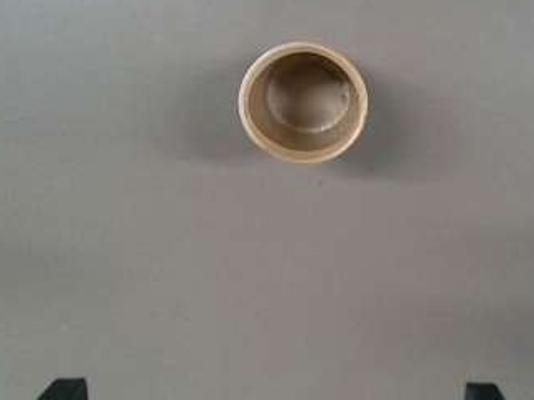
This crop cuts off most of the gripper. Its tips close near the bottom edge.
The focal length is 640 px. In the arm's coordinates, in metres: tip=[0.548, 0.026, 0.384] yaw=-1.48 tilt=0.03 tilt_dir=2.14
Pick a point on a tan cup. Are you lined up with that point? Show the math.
Tan cup: pixel (305, 97)
Where the gripper would land: (321, 176)
Error right in the image ≈ -0.012 m
Error up in the image ≈ 0.067 m
Image right, in the arm's axes = (cos(yaw), sin(yaw)) = (cos(-1.48), sin(-1.48)) = (0.091, -0.996)
Image up, in the arm's axes = (-sin(yaw), cos(yaw)) = (0.996, 0.091)
Move = error right · image right + error up · image up = -0.012 · (0.091, -0.996) + 0.067 · (0.996, 0.091) = (0.066, 0.018) m
Goal = tip + move = (0.548, 0.026) + (0.066, 0.018) = (0.614, 0.044) m
Distance to move = √(0.066² + 0.018²) = 0.068 m
Lined up (within 0.02 m)? 0.068 ≥ 0.02, so no
